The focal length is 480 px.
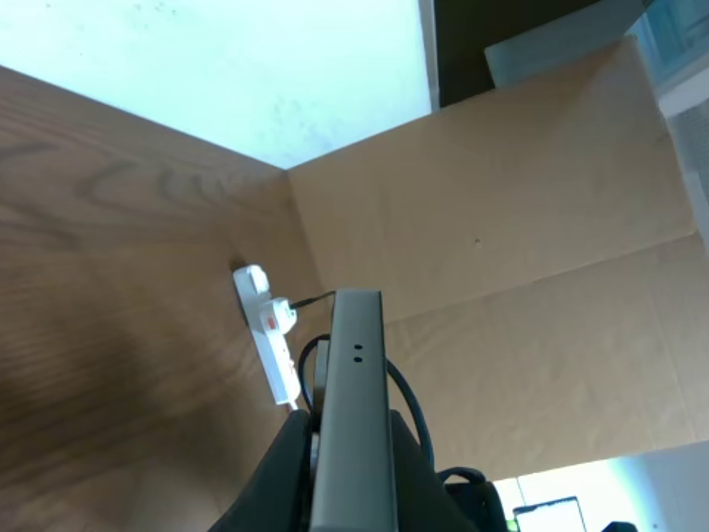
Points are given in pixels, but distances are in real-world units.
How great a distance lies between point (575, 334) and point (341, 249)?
529 mm

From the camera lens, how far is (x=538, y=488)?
10.789 feet

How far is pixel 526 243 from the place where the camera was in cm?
100.5

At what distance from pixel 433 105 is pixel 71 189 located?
2.379 ft

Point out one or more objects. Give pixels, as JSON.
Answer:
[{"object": "phone", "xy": [352, 399]}]

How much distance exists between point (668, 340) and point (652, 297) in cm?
9.2

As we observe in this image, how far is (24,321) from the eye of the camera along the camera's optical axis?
0.34 m

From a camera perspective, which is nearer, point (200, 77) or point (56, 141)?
point (56, 141)

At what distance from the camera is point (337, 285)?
3.641 feet

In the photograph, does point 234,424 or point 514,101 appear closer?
point 234,424

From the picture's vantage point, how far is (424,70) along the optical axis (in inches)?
29.04

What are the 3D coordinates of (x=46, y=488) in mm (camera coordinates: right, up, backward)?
(-209, -151, -319)

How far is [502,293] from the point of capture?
1025mm

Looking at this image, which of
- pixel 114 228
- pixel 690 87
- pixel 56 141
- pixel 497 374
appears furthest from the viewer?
pixel 690 87

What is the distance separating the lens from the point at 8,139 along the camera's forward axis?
0.38 metres

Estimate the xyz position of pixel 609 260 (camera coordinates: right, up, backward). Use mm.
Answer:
(514, 11, -971)

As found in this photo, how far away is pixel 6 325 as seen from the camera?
32.8 centimetres

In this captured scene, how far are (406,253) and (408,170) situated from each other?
181 millimetres
